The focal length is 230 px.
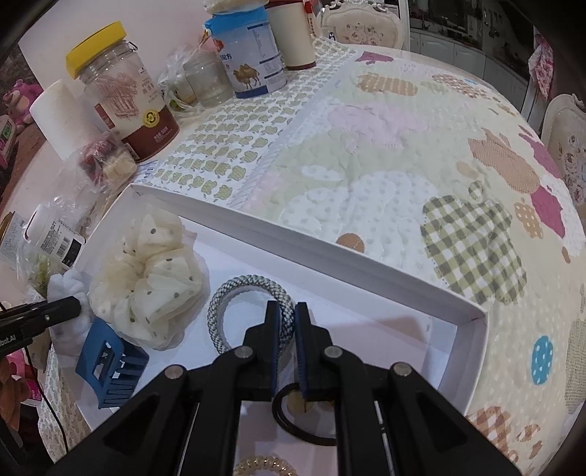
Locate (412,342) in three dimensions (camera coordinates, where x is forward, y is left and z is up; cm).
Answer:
(11.1, -7.9, -5.5)

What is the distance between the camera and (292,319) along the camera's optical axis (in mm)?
122

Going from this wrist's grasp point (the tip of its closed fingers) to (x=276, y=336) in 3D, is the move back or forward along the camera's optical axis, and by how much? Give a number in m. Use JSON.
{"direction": "back", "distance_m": 0.042}

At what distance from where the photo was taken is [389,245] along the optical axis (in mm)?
146

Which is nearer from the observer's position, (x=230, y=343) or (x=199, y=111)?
(x=230, y=343)

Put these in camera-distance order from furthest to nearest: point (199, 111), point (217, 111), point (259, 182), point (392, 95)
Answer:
point (199, 111) → point (217, 111) → point (392, 95) → point (259, 182)

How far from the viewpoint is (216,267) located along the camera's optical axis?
16.5 centimetres

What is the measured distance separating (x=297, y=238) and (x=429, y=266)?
0.10 metres

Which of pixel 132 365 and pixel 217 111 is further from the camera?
pixel 217 111

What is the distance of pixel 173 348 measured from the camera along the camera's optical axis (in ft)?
0.46

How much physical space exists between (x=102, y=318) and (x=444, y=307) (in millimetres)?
239

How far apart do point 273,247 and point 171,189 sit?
0.543 ft

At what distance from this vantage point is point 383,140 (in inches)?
7.83

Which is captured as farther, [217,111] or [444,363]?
[217,111]

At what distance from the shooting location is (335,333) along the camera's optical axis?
12.5cm

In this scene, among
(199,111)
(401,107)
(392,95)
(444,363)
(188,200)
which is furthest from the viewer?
(199,111)

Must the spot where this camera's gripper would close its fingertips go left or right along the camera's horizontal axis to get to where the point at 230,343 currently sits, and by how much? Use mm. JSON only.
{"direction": "left", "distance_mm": 35}

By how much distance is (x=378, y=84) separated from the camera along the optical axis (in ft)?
0.89

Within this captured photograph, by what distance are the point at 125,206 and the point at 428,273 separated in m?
0.30

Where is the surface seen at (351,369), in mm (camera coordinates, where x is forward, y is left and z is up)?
(64, -23, -39)

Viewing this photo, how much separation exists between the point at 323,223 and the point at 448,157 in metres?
0.16

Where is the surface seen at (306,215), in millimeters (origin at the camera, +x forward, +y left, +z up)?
(173, -19, 28)

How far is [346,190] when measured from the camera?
17.7 centimetres

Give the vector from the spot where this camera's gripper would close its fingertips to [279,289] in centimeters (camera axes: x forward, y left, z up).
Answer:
(0.7, 0.3, 1.3)

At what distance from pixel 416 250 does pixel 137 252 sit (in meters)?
0.21

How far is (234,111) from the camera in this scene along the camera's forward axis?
0.991 feet

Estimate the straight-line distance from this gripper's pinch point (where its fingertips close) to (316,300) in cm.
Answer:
2.2
